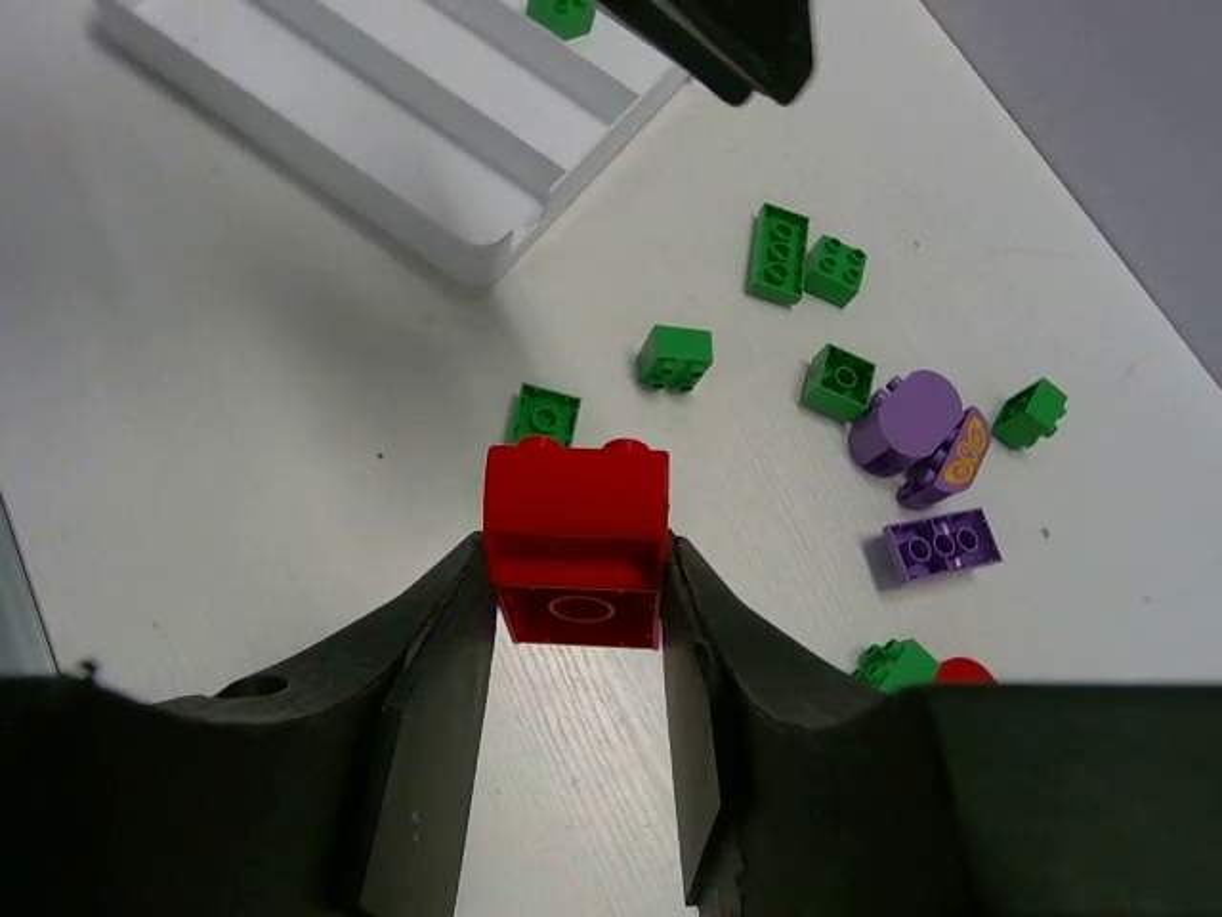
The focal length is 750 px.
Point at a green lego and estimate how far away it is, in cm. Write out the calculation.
Pixel: (837, 383)
Opposite edges: (809, 372), (869, 396)
Size in pixels = sqrt((869 - 809)**2 + (396 - 372)**2) = 65 px
Actual size ~ 3.7 cm
Distance from the camera = focal length * actual size / size in pixels = 750 * 3.7 / 65 = 42.7 cm
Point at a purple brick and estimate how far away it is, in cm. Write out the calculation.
Pixel: (948, 543)
Opposite edges: (935, 518), (947, 572)
Size in pixels = sqrt((947 - 935)**2 + (572 - 518)**2) = 55 px
Actual size ~ 3.1 cm
Distance from the camera = focal length * actual size / size in pixels = 750 * 3.1 / 55 = 42.3 cm
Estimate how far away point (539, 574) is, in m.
0.133
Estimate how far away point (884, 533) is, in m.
0.395
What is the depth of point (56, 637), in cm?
30.1
